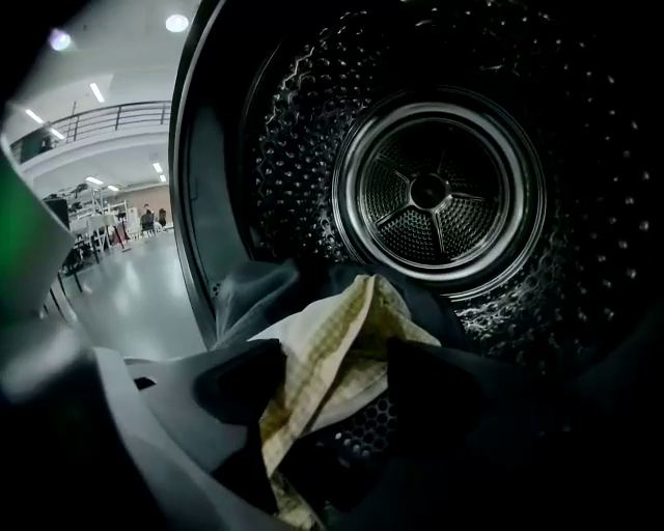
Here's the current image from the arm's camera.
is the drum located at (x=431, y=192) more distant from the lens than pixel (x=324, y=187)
nope
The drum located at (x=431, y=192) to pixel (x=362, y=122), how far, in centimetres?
28.0
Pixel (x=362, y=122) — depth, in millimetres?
361
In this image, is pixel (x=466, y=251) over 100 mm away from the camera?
yep
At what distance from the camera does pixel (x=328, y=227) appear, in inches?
20.0
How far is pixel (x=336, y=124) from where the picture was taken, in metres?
0.358
